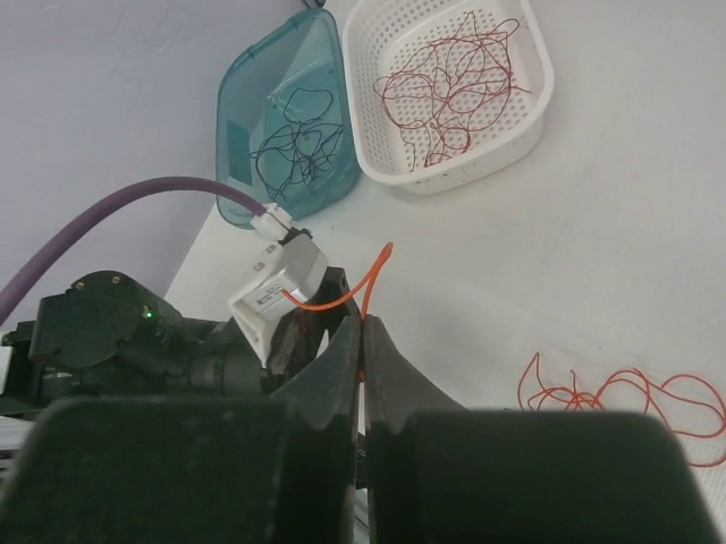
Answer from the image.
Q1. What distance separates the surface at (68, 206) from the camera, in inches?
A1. That's 27.4 in.

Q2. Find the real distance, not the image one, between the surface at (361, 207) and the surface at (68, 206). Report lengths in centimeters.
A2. About 46.8 cm.

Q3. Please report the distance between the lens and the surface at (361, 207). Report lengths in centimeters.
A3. 64.4 cm from the camera.

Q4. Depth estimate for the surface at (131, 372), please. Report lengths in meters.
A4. 0.263 m.

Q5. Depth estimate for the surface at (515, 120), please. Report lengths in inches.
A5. Around 21.8 in.

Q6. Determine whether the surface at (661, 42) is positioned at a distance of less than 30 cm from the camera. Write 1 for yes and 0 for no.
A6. 0

